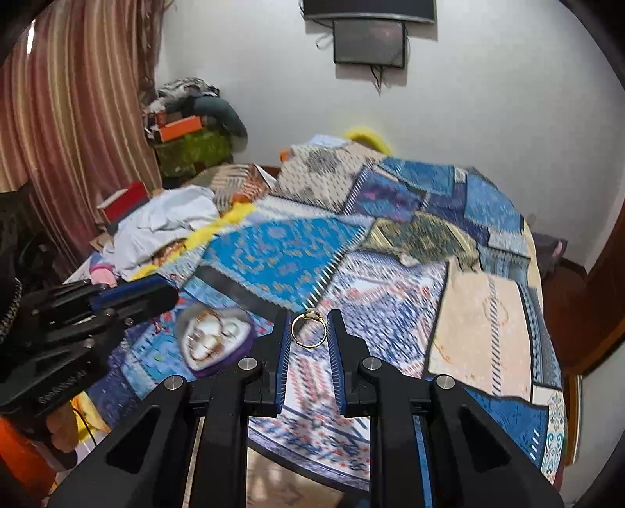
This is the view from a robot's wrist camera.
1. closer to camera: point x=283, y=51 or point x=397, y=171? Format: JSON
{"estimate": "point x=397, y=171"}
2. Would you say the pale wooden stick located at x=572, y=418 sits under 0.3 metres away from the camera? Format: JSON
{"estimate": null}
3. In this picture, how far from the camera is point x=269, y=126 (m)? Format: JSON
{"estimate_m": 1.524}
